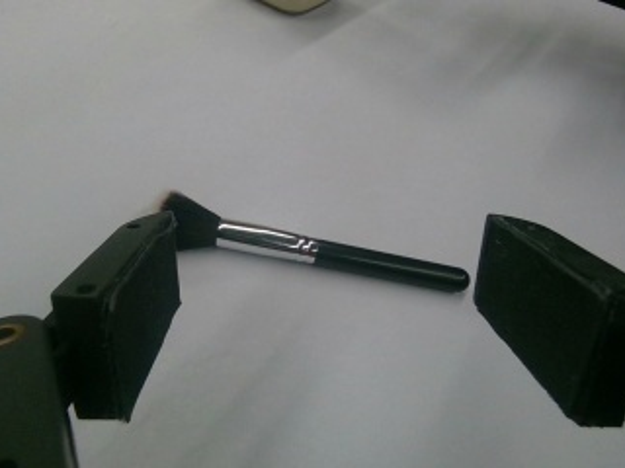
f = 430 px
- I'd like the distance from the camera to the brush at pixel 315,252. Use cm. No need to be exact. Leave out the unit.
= 20
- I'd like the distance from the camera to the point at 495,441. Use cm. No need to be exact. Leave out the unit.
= 17
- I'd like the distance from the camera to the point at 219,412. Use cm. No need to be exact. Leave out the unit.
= 16
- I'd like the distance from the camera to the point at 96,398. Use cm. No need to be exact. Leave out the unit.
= 7
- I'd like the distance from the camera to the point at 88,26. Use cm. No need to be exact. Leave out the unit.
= 29
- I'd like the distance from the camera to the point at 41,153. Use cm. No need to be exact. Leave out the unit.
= 21
